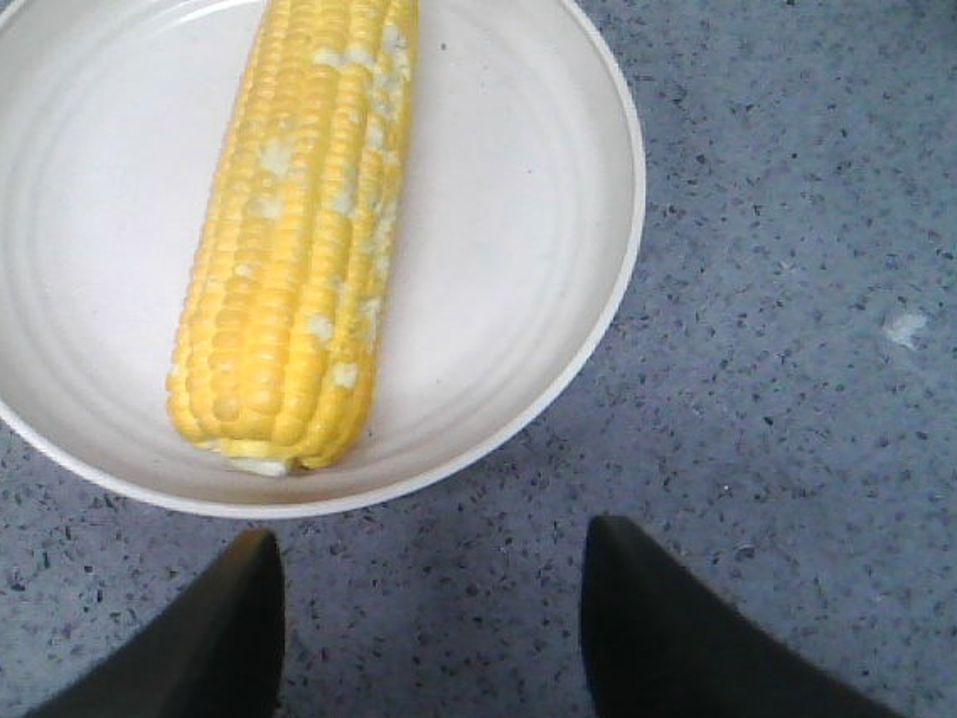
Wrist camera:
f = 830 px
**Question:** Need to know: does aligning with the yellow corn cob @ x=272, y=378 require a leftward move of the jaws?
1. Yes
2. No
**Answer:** 1

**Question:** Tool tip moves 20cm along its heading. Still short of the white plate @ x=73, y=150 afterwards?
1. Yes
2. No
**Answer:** 2

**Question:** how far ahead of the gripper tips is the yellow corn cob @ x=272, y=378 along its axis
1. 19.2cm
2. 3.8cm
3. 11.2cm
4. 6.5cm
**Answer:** 4

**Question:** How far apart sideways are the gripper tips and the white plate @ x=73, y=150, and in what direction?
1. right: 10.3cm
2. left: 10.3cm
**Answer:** 2

